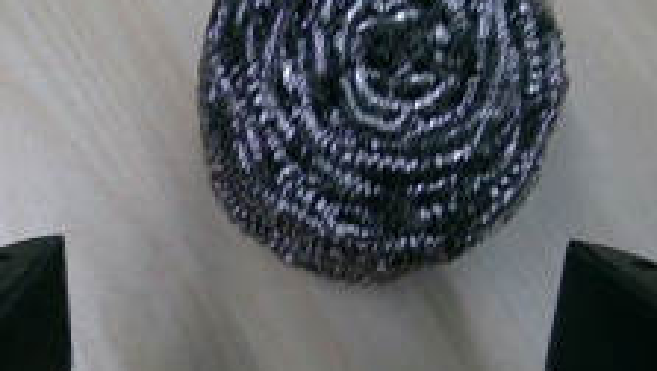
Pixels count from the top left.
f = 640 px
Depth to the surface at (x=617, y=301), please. Around 7.6 cm.
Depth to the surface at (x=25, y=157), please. Around 12.8 cm.
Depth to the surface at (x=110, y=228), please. Around 12.6 cm.
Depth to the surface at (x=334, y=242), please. Around 9.5 cm.
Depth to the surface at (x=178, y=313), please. Around 12.4 cm.
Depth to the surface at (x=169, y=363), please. Around 12.1 cm.
